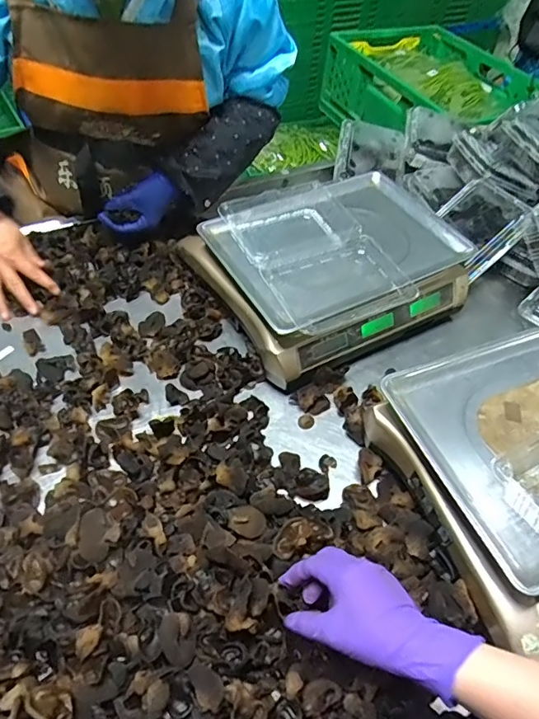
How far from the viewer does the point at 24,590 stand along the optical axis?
1.578 ft

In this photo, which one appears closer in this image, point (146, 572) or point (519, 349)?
point (146, 572)

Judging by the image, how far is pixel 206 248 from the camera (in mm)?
760

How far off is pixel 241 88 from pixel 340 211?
0.843 feet

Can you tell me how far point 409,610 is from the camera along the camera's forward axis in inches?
16.11

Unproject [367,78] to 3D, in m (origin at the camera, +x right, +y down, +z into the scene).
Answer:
(0.258, -0.743, 1.367)

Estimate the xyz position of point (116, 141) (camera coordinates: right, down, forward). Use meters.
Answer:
(-0.233, -0.333, 0.789)

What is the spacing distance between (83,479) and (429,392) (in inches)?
15.90

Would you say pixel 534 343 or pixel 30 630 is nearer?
pixel 30 630

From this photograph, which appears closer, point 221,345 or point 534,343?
point 534,343

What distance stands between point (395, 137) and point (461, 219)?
0.261 metres

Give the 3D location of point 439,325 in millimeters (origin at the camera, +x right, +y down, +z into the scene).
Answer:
(270, -54, 821)

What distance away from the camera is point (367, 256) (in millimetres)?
723

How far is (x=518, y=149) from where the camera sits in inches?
35.85

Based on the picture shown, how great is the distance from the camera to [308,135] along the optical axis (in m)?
2.153

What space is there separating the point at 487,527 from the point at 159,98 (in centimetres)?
69.4

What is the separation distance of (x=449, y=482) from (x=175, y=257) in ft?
1.816

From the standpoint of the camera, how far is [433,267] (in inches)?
30.11

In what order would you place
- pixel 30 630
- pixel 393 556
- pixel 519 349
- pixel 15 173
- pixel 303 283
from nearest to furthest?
pixel 30 630, pixel 393 556, pixel 519 349, pixel 303 283, pixel 15 173

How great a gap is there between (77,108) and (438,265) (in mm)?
573

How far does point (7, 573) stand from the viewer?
0.482m

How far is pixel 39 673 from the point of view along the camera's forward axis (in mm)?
449

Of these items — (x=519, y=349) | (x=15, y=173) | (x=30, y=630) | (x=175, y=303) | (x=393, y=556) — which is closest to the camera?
(x=30, y=630)
